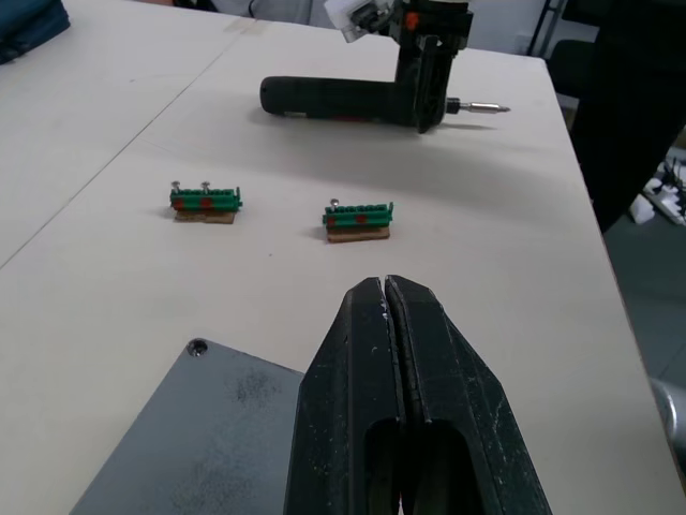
- Between pixel (422, 364) and the lid seen at (215, 430), which is at greater depth? Return JSON.
- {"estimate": "lid seen at (215, 430)"}
- Pixel (265, 458) and pixel (175, 224): which one is nearer to the camera? Return JSON.
- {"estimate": "pixel (265, 458)"}
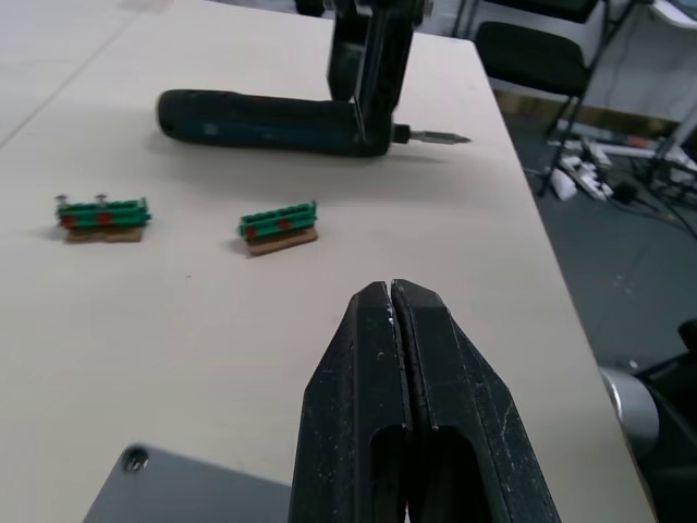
- Between pixel (648, 447) and pixel (139, 472), which is at greater depth? Return JSON.
- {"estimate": "pixel (648, 447)"}
- Pixel (380, 393) and pixel (288, 130): which one is nearer to the camera? Return JSON.
- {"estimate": "pixel (380, 393)"}
